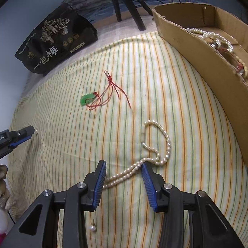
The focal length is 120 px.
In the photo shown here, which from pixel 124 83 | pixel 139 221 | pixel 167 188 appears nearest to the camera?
pixel 167 188

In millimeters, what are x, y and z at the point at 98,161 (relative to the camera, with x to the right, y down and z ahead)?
(-32, 46, 136)

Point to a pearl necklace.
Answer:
(157, 151)

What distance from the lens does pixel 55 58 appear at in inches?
10.43

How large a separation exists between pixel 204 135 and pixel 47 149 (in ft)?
0.797

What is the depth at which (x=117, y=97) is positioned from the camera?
0.154 meters

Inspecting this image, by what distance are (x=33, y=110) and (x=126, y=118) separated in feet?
0.896

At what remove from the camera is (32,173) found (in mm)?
186

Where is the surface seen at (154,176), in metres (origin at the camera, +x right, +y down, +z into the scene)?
(0.023, 0.040, 0.082)

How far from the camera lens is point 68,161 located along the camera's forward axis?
0.510 ft

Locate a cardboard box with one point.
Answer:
[216,76]

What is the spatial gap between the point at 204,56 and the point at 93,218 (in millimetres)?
230

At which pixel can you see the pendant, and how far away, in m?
[86,99], 0.177 m

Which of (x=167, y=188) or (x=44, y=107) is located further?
(x=44, y=107)

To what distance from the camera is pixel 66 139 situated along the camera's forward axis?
168 millimetres

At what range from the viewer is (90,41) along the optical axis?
0.251m

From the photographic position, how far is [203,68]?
0.325 feet

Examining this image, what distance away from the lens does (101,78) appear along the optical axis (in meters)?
0.180

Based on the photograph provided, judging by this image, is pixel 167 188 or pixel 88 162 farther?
pixel 88 162

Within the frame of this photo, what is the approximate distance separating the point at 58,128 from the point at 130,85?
0.458 feet
